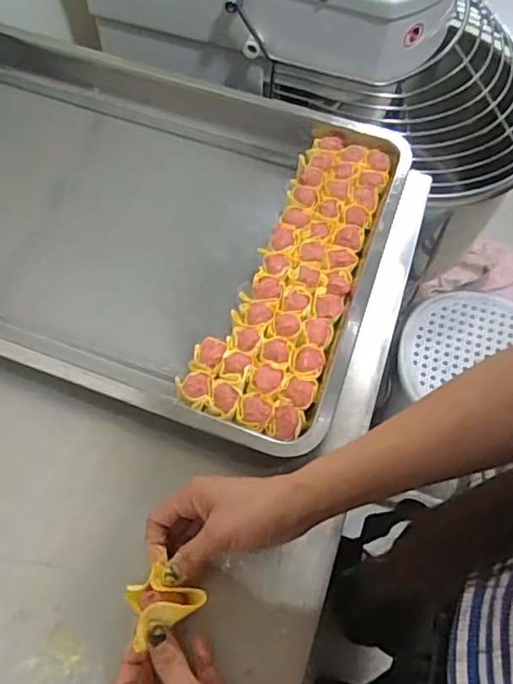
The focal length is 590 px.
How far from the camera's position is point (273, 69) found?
81.6 cm

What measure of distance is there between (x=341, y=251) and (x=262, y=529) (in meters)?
0.29

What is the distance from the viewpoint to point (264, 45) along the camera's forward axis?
0.81 m

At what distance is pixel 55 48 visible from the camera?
27.53 inches

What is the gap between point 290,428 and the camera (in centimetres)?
50.1

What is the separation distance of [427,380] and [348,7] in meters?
0.55

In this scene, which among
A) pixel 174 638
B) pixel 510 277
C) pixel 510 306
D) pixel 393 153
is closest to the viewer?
pixel 174 638

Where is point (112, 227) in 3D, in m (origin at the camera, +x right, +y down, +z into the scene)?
(-0.163, -0.133, 0.658)

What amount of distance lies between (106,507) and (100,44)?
744 mm

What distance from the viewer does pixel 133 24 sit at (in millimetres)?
854

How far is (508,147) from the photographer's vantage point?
87.6 cm

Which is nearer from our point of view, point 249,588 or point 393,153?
point 249,588

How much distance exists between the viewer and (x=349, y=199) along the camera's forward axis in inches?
24.08

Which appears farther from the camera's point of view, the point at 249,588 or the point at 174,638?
the point at 249,588

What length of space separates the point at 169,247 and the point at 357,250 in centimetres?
20.9

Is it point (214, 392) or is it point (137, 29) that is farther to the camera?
point (137, 29)

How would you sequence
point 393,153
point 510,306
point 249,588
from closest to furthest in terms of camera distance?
point 249,588
point 393,153
point 510,306

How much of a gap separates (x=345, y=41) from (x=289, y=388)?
52.2 centimetres

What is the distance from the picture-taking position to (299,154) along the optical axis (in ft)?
2.16

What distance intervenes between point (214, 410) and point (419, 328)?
0.56 m

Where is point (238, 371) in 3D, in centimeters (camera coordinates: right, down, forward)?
(-1.6, 2.4, 52.3)

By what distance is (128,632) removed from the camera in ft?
1.50

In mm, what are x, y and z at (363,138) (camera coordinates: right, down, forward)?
(118, -225, 636)
